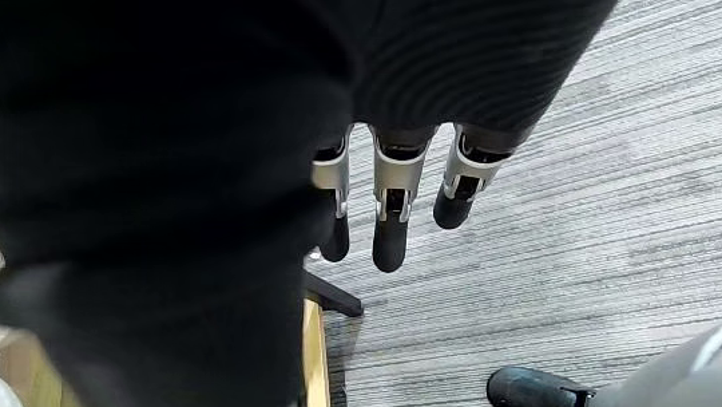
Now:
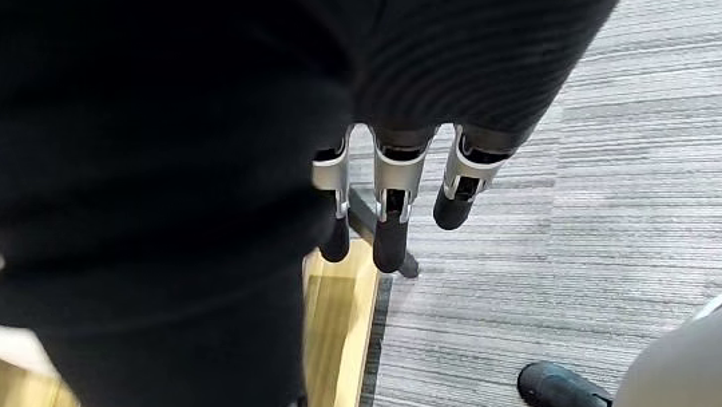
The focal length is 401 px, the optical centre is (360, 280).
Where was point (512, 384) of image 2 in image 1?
[483, 397]
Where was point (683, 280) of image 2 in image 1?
[609, 255]
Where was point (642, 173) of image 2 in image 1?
[543, 165]
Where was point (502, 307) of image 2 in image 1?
[452, 323]
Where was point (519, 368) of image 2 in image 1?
[485, 379]
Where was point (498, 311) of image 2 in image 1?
[449, 328]
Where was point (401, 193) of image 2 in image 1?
on the gripper
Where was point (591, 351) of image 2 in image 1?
[546, 344]
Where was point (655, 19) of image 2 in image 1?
hidden
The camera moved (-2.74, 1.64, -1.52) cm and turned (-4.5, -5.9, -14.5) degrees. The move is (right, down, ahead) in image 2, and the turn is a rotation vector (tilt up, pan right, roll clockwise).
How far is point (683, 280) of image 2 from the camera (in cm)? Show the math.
In image 1: (609, 255)
Lens distortion: small
Without the rotation = (609, 255) rotated by (4.5, 5.9, 14.5) degrees = (673, 294)
Shift in y = 294 - 280 = 14 px
Pixels from centre = 294 - 280 = 14 px
Depth = (focal length * move down - pixels from centre * move ahead) / shift = (401 * 1.64 - 14 * (-1.52)) / 14 = (657.64 - (-21.28)) / 14 = 678.92 / 14 = 48.5 cm
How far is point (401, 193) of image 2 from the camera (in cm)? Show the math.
In image 1: it moves with the camera, so can't triangulate
Depth ~ 13.8 cm
